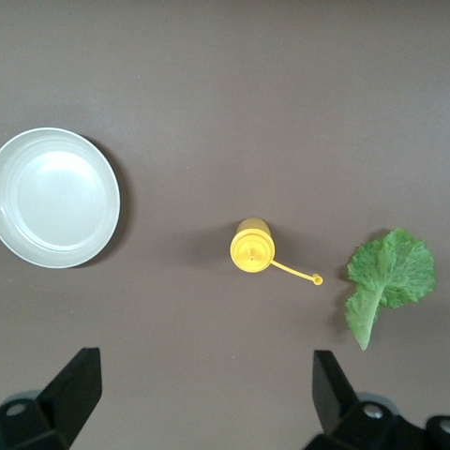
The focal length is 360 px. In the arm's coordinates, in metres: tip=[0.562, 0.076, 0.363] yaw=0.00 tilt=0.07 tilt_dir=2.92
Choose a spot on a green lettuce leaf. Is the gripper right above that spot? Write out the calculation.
Green lettuce leaf: at (391, 269)
Going straight down, the gripper lands at: (235, 263)
Error right in the image ~ 0.207 m
Error up in the image ~ -0.035 m
Image right, in the arm's axes = (cos(yaw), sin(yaw)) = (cos(0.00), sin(0.00)) = (1.000, 0.000)
Image up, in the arm's axes = (-sin(yaw), cos(yaw)) = (0.000, 1.000)
Move = error right * image right + error up * image up = 0.207 * (1.000, 0.000) + (-0.035) * (0.000, 1.000) = (0.207, -0.035) m
Goal = tip + move = (0.562, 0.076) + (0.207, -0.035) = (0.769, 0.041) m
Distance to move = sqrt(0.207**2 + (-0.035)**2) = 0.210 m
Lined up (within 0.02 m)? 0.210 >= 0.02, so no
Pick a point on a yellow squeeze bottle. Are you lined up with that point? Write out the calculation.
Yellow squeeze bottle: at (253, 247)
Going straight down, the gripper lands at: (235, 263)
Error right in the image ~ 0.019 m
Error up in the image ~ 0.017 m
Image right, in the arm's axes = (cos(yaw), sin(yaw)) = (cos(0.00), sin(0.00)) = (1.000, 0.000)
Image up, in the arm's axes = (-sin(yaw), cos(yaw)) = (0.000, 1.000)
Move = error right * image right + error up * image up = 0.019 * (1.000, 0.000) + 0.017 * (0.000, 1.000) = (0.019, 0.017) m
Goal = tip + move = (0.562, 0.076) + (0.019, 0.017) = (0.581, 0.093) m
Distance to move = sqrt(0.019**2 + 0.017**2) = 0.025 m
Lined up (within 0.02 m)? 0.025 >= 0.02, so no
